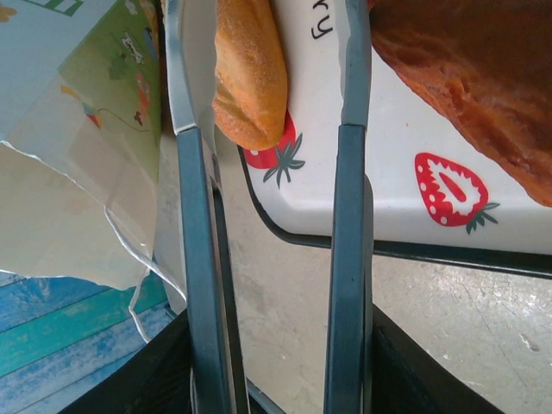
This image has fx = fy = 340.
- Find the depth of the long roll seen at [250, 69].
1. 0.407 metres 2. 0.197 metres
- 2.
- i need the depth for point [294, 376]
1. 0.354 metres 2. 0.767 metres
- 1.
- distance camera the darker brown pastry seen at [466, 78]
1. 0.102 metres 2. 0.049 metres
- 1.
